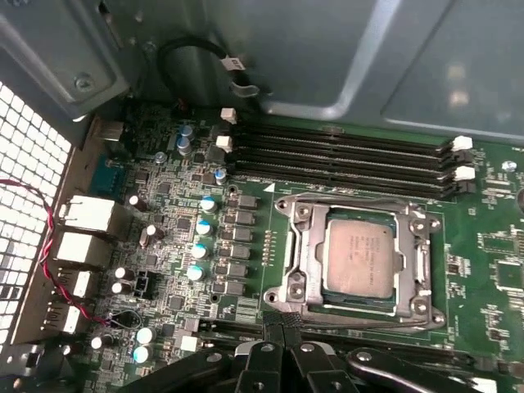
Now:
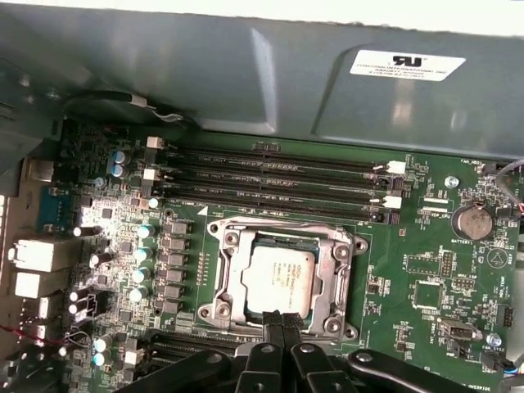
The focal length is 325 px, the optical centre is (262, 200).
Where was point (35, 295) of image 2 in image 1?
[82, 260]
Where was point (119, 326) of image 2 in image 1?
[166, 316]
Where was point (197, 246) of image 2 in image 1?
[263, 223]
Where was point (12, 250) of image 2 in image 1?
[64, 206]
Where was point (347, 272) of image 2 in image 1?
[427, 247]
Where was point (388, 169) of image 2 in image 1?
[452, 148]
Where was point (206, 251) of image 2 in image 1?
[273, 229]
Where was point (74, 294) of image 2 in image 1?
[121, 270]
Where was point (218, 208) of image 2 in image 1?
[285, 185]
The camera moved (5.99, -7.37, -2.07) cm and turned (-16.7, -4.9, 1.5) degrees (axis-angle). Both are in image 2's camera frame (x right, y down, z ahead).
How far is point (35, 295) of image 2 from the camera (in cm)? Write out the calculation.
Same point in image 1: (82, 260)
Lens distortion: small
Without the rotation = (82, 260) rotated by (16.7, 4.9, -1.5) degrees = (119, 168)
Disparity in y = 168 − 295 = -127 px
Pixels from centre = 168 − 200 = -32 px
Depth = (focal length × move down − pixels from centre × move ahead) / disparity = (325 × (-7.37) − (-32) × (-2.07)) / (-127) = (-2395.25 − 66.24) / (-127) = -2461.49 / (-127) = 19.4 cm
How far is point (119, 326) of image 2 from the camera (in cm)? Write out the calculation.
Same point in image 1: (166, 316)
Lens distortion: small
Without the rotation = (166, 316) rotated by (16.7, 4.9, -1.5) degrees = (202, 217)
Disparity in y = 217 − 326 = -109 px
Pixels from centre = 217 − 200 = 17 px
Depth = (focal length × move down − pixels from centre × move ahead) / disparity = (325 × (-7.37) − 17 × (-2.07)) / (-109) = (-2395.25 − (-35.19)) / (-109) = -2360.06 / (-109) = 21.7 cm
